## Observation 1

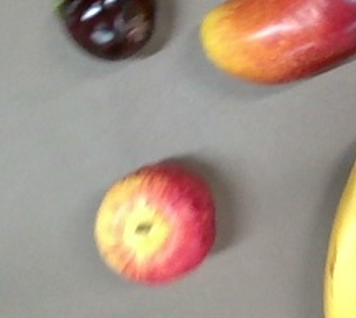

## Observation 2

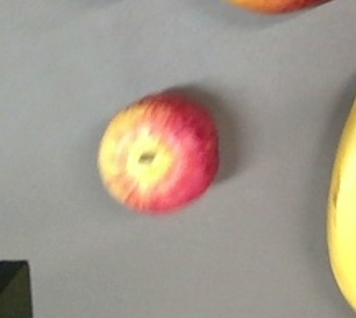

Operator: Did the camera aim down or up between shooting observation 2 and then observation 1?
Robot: up
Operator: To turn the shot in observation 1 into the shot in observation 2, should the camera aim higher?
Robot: no
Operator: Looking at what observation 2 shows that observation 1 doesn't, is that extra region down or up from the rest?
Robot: down
